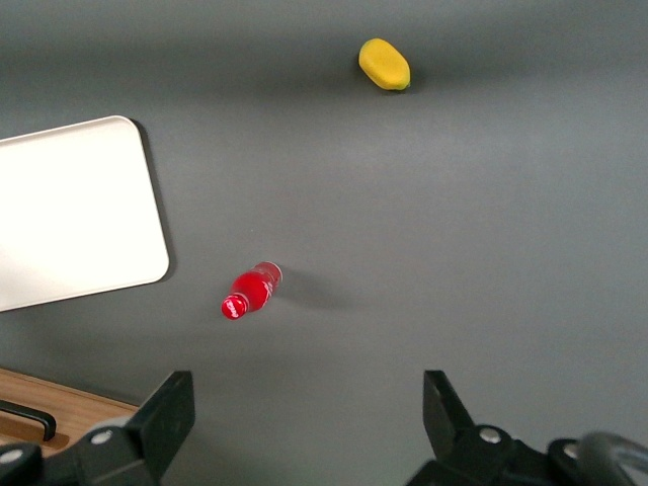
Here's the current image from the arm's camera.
Question: Give me the depth of the spot at pixel (513, 104). I need it in meters. Just the number.
Answer: 0.572

Question: How far away from the viewer does the spot at pixel (452, 147) sit, in meters? Just the number.
Answer: 0.584

Question: How much distance separates the camera from the spot at pixel (107, 307), in meters? Just the number.
Answer: 0.645

Question: camera to the spot at pixel (519, 216) distance pls
I need it in meters. Just the number.
Answer: 0.590

Question: How far back from the lens is the spot at pixel (149, 341), in meters? Just the number.
Answer: 0.650

